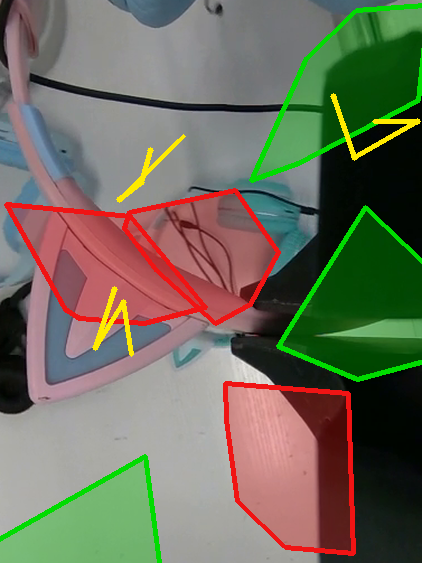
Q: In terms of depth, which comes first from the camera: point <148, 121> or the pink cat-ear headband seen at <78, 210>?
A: pink cat-ear headband seen at <78, 210>
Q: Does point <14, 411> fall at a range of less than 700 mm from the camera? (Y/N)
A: Y
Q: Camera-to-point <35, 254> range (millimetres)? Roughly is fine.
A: 471
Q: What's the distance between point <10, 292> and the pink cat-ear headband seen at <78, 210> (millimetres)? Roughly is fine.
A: 483
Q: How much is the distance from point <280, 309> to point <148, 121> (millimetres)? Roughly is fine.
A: 482
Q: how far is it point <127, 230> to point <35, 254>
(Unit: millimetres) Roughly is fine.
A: 115
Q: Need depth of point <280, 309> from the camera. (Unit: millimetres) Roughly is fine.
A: 103
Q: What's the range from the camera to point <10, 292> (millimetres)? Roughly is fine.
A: 548
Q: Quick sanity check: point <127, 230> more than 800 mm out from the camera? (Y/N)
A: N
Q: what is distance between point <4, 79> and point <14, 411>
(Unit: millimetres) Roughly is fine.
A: 389
